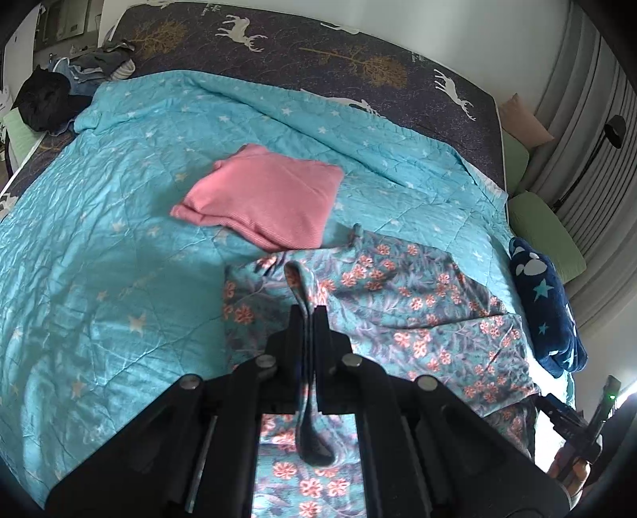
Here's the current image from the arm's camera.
Prompt: how far away is pixel (401, 364) from the camera in this shot
Answer in m. Digits only.
Response: 0.211

Prompt: how far away is pixel (136, 376) from the camera in this shot
Answer in m. Digits only.
Response: 0.155

Prompt: how far away is pixel (315, 155) from the camera in this shot
Answer in m. Digits only.
Response: 0.585

